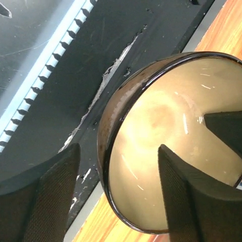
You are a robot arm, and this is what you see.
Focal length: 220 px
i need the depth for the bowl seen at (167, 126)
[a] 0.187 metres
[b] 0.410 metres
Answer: [a]
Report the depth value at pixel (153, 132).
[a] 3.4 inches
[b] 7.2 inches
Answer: [b]
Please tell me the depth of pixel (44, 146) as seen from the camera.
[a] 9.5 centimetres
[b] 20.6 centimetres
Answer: [b]
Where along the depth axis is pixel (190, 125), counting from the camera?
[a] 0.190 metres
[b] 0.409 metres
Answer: [a]
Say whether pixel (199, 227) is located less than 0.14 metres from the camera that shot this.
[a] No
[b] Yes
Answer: [b]
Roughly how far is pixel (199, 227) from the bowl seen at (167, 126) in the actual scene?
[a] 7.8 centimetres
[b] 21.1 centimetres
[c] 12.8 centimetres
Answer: [c]
